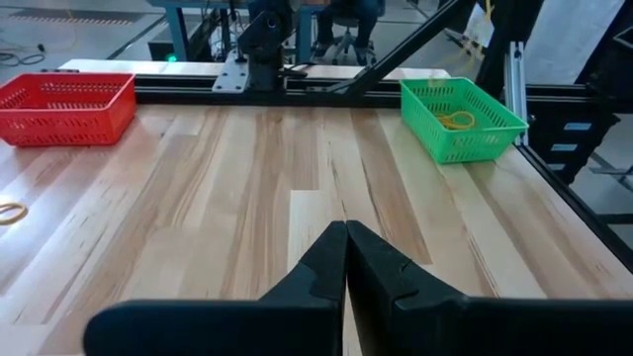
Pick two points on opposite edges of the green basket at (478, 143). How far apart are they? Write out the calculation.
Physical size ~ 14.5 cm
Edges: (405, 121), (519, 118)
Size in pixels = sqrt((519 - 405)**2 + (121 - 118)**2) = 114 px
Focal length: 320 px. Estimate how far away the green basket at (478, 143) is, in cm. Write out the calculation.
Depth = focal length * physical size / size in pixels = 320 * 14.5 / 114 = 40.7 cm
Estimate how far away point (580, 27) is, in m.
2.12
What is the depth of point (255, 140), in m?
0.43
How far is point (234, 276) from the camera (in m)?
0.27
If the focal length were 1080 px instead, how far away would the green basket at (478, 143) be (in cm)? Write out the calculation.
Depth = focal length * physical size / size in pixels = 1080 * 14.5 / 114 = 137.4 cm
